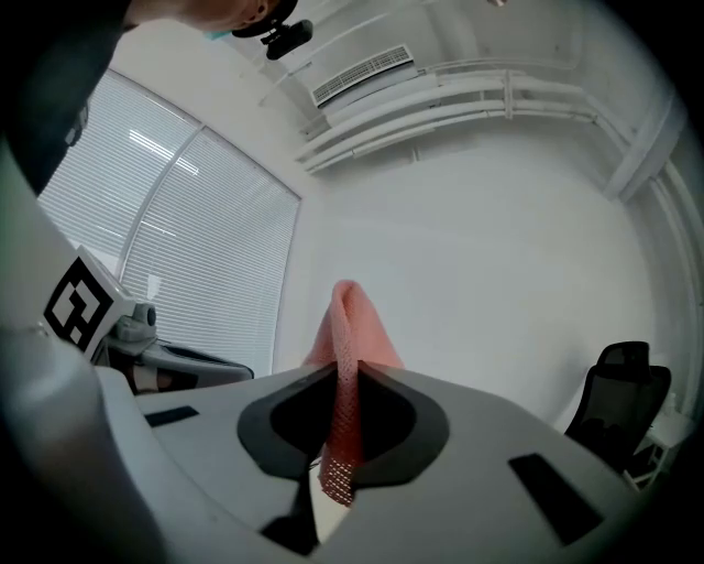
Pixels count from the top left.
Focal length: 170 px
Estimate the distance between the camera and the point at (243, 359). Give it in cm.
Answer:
approximately 99.4 cm
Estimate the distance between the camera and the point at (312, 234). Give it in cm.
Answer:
approximately 165.9 cm
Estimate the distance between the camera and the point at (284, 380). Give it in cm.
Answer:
approximately 7.5 cm
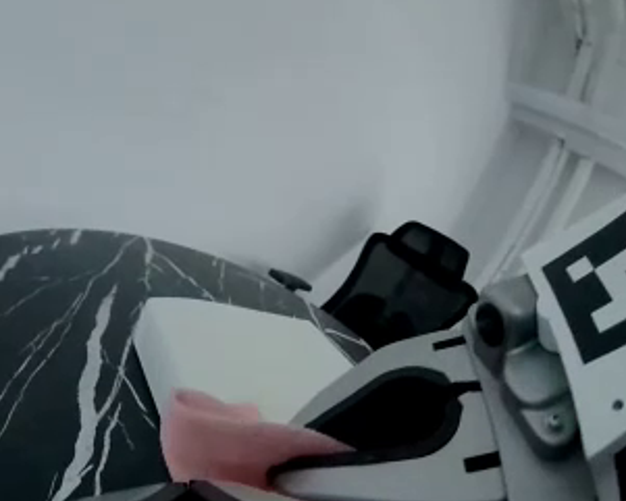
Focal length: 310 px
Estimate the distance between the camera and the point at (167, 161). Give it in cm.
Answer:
approximately 79.9 cm
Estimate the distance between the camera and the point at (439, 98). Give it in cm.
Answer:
approximately 146.3 cm
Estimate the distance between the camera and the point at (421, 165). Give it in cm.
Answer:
approximately 157.9 cm
